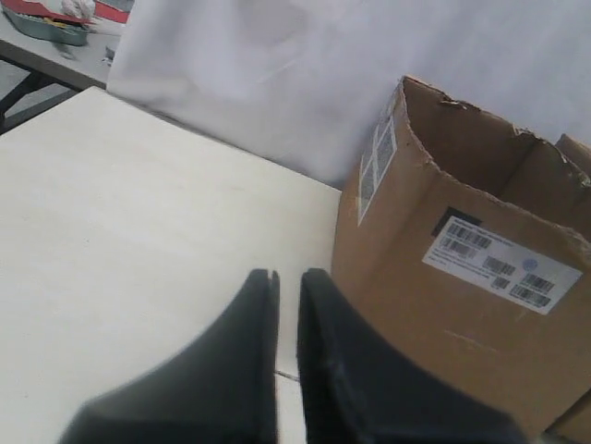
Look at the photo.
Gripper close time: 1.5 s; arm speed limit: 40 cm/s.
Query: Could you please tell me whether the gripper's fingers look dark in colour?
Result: Yes, the gripper's fingers look dark.
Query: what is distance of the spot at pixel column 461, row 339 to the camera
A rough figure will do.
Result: It's 0.38 m away.
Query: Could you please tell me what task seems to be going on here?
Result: The gripper seems to be working at a table beside a cardboard box, perhaps to pack or unpack it, though the exact task isn't clear.
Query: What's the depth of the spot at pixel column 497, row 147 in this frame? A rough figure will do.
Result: 0.63 m.
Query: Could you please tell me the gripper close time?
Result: The gripper close time is 1.5 s.
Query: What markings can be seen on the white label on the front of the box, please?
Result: Dark barcode-like printed blocks
